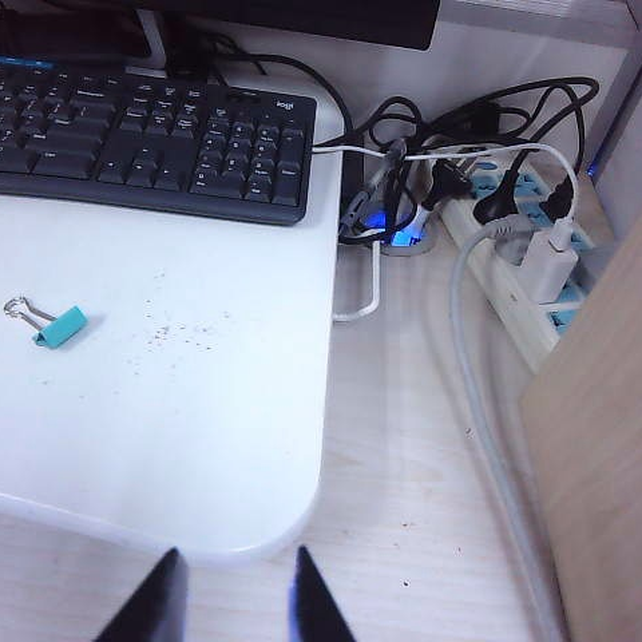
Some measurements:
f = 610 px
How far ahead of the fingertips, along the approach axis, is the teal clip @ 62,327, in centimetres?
21.8 cm
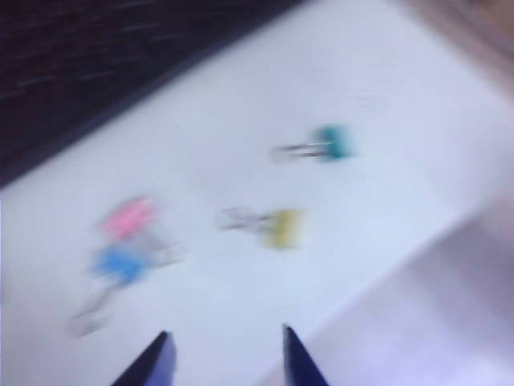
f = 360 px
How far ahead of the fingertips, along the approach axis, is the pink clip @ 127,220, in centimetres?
13.0 cm
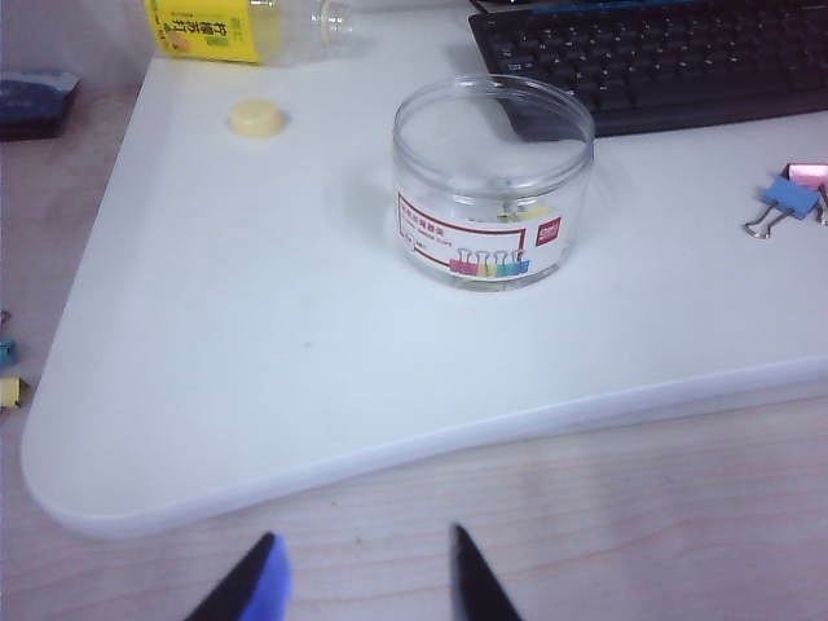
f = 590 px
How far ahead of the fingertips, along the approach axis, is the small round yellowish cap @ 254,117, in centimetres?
35.0 cm
